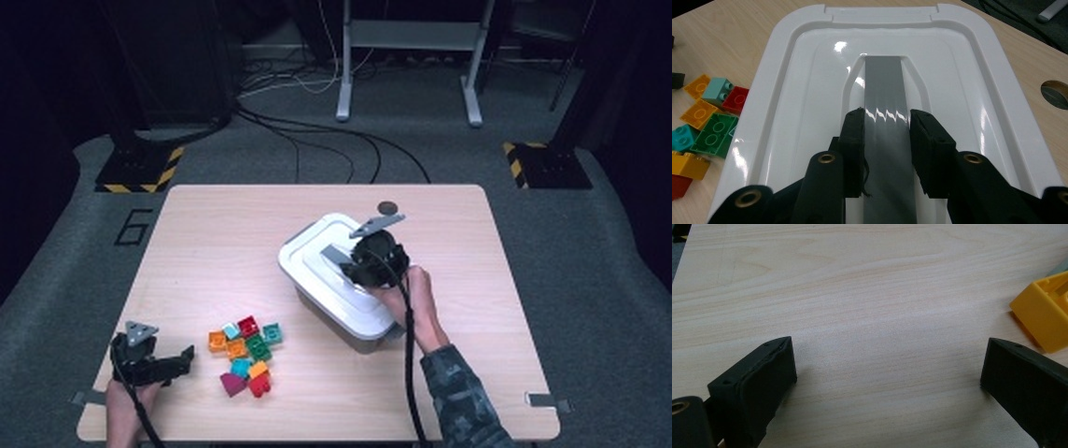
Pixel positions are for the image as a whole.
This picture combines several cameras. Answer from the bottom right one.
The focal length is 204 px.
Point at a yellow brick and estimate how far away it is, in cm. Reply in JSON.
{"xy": [1043, 311], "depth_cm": 9.6}
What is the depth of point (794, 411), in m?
0.093
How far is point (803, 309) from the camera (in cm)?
11.8
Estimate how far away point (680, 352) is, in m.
0.107
